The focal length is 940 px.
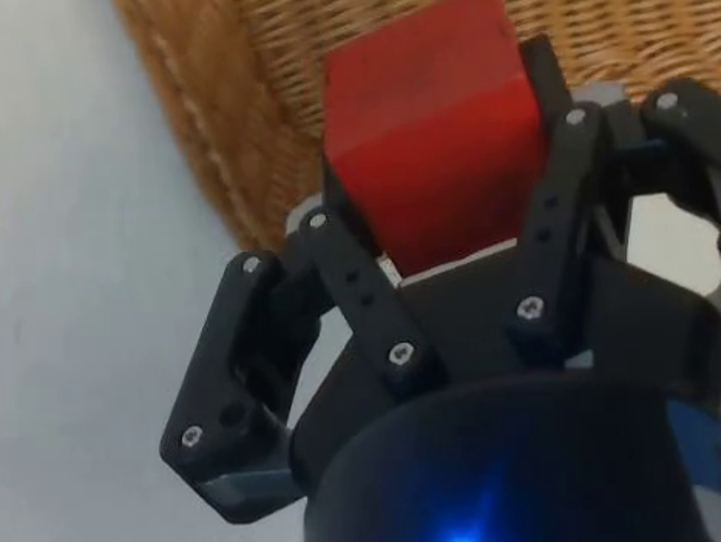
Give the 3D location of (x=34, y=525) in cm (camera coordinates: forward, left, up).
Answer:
(55.0, 19.0, -14.9)

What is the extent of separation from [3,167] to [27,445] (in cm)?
17.5

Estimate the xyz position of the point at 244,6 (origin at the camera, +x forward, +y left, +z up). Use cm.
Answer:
(36.7, 4.6, 10.4)

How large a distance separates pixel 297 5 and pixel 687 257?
0.24m

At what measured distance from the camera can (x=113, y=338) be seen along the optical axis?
0.47 meters

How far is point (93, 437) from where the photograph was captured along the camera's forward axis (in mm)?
514

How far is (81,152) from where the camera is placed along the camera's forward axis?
1.344 ft

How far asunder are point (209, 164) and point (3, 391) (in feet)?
0.69

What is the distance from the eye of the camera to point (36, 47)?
38.0cm

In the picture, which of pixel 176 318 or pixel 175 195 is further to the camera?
pixel 176 318

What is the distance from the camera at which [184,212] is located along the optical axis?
435mm

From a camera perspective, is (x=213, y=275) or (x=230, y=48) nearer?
(x=230, y=48)

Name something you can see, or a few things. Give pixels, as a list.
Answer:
- cube [433,122]

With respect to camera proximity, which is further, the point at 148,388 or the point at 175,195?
the point at 148,388

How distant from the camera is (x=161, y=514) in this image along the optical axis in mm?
557

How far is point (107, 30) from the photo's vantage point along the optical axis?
0.38m

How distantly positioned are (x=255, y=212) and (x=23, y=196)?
120 mm

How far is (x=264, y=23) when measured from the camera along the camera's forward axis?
37.2 centimetres
